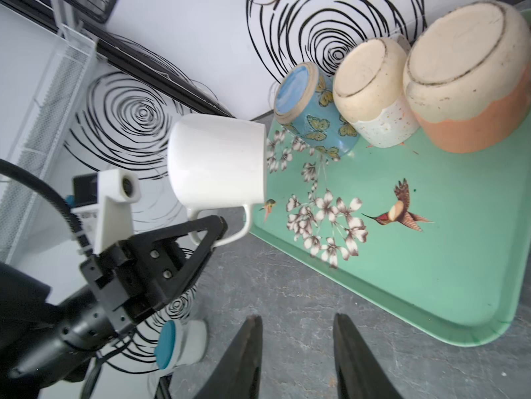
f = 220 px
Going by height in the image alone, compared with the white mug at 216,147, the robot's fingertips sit lower.
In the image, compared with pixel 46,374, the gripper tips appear higher.
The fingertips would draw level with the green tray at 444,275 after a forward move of 10.3 cm.
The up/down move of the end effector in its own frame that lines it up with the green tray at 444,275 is 7.2 cm down.
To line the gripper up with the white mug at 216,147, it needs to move 7.0 cm left.
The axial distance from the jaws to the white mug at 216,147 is 12.2 cm.
